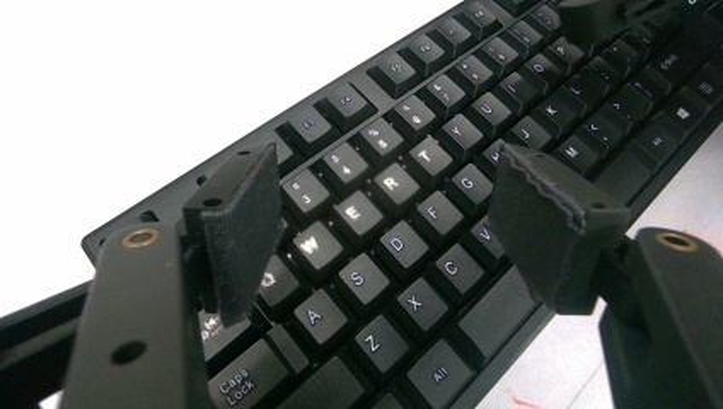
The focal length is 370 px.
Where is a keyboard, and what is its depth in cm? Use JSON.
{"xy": [398, 319], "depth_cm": 12.4}
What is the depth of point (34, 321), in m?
0.06
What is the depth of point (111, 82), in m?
0.17
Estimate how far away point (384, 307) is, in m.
0.13
